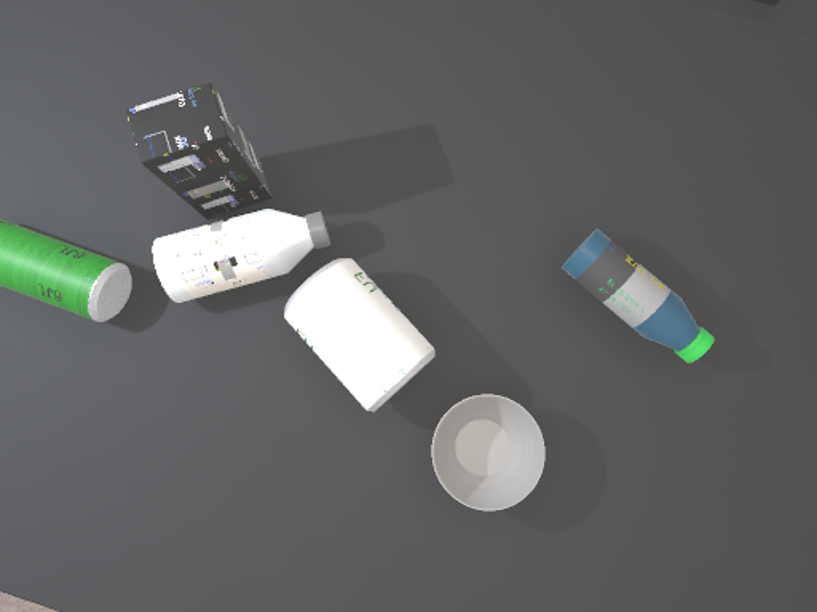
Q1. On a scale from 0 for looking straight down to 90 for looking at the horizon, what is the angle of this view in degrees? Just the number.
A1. 9

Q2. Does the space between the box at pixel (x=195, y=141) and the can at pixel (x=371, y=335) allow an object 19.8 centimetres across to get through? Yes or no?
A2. No.

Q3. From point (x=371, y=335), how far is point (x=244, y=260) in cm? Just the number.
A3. 12.4

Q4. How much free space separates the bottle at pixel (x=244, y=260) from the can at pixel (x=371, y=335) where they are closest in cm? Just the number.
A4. 2.1

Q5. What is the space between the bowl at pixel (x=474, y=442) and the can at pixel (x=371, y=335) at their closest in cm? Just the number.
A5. 3.9

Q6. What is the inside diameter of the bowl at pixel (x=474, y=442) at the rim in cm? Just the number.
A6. 8.8

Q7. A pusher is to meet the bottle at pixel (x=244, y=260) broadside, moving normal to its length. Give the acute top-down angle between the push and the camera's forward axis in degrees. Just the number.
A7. 16

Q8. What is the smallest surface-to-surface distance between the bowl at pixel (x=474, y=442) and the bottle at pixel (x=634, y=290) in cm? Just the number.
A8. 11.7

